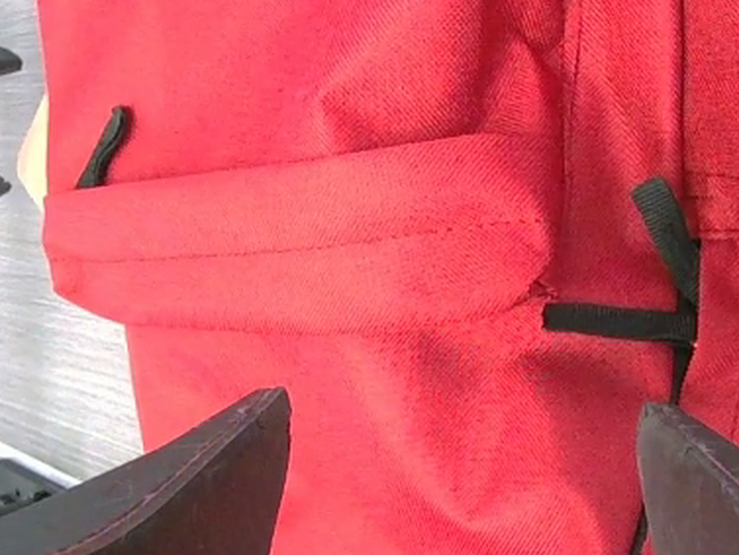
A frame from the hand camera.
Distance between the surface at (641, 108) and the surface at (371, 465) please
In cm, please.
Around 14 centimetres
what depth is the surface at (128, 32) at
In cm, please.
Around 30 centimetres
In terms of depth, which comes first from the camera: the surface at (371, 465) or the surface at (641, 108)?
The surface at (641, 108)
Is the surface at (412, 195) nearer than 9 centimetres to the camera or not?
Nope
What is the range offset of the surface at (69, 16) behind the surface at (242, 330) in cm?
Around 4 centimetres
